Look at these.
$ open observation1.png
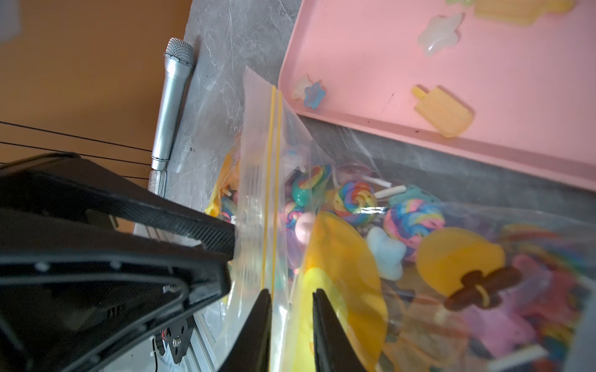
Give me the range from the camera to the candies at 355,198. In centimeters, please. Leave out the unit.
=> 12.1
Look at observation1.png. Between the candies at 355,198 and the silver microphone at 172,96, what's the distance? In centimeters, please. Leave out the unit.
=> 40.5
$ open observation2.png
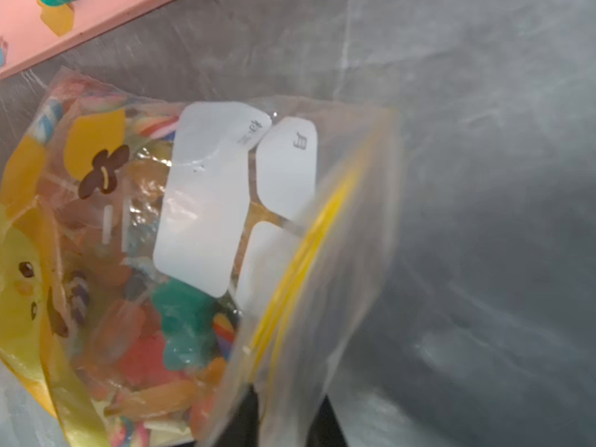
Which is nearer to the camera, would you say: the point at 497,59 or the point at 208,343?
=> point at 497,59
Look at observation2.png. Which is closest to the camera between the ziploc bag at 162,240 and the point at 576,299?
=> point at 576,299
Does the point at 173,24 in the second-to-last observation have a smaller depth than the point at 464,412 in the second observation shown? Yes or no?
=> No
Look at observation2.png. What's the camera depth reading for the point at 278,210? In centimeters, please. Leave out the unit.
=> 10.8
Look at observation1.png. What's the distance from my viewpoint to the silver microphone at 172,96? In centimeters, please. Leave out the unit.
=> 39.0
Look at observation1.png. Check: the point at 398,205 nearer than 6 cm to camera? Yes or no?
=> No
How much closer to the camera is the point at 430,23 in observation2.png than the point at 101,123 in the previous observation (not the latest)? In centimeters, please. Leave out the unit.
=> 36.1
